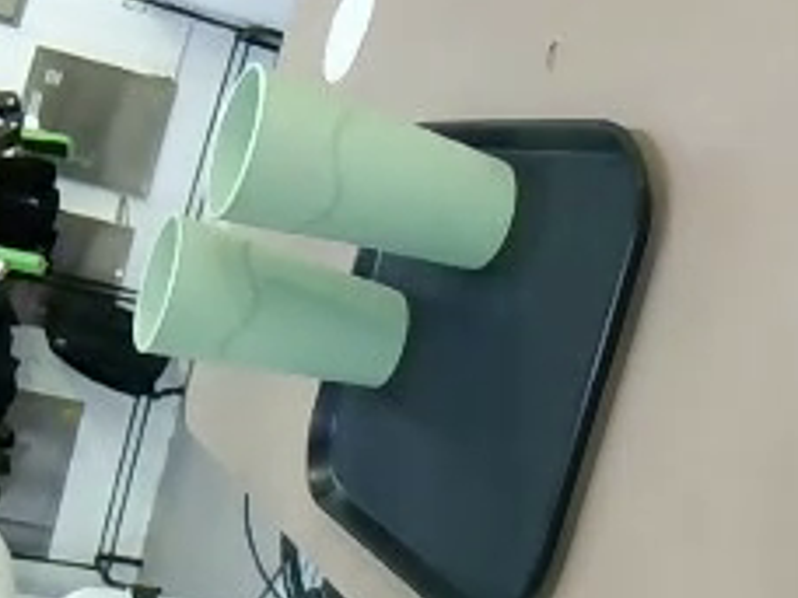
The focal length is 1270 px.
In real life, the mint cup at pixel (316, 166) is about 6.7 inches long.
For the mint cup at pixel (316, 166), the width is 2.8 inches.
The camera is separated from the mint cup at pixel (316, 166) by 24.9 inches.
